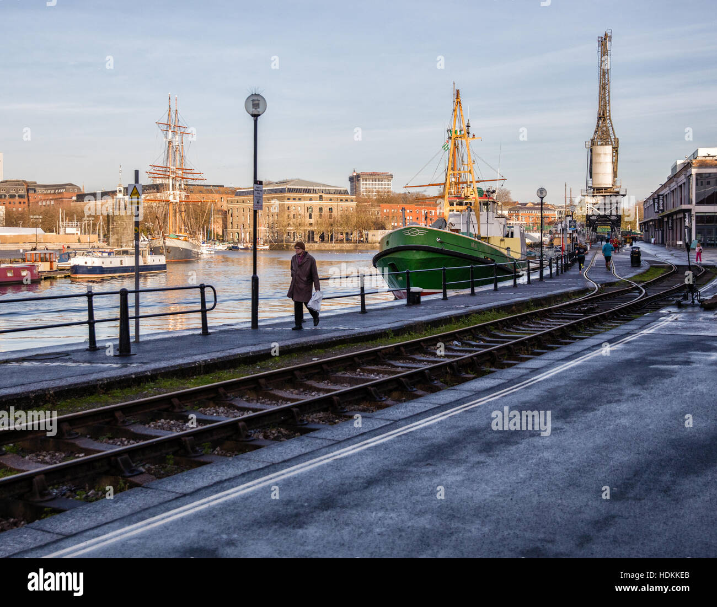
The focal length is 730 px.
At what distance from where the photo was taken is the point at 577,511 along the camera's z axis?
5500mm

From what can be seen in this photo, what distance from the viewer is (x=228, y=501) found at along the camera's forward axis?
230 inches

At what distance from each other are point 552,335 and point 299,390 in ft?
24.6

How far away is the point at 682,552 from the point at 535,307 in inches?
775

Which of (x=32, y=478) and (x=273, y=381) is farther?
(x=273, y=381)

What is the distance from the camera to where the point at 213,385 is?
31.5 ft

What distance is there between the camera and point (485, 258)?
1485 inches

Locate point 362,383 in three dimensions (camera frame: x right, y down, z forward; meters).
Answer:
(0.05, 1.18, 10.77)

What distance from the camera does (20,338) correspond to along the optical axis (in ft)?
97.2

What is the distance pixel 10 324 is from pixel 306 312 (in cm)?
2109

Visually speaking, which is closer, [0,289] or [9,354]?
[9,354]

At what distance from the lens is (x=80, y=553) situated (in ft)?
16.0

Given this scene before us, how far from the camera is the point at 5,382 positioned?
9750 millimetres

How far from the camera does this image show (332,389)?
34.1ft

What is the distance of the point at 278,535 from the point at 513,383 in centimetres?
631

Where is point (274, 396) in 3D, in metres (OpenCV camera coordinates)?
(-1.14, 1.27, 9.91)

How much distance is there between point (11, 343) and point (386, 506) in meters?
25.7

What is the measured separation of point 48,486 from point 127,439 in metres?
1.62

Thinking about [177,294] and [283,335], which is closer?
[283,335]

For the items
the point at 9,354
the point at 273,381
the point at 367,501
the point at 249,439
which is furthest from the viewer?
the point at 9,354

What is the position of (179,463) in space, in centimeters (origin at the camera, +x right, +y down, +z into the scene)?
(-174, 156, 708)

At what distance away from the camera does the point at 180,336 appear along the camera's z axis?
14.9m
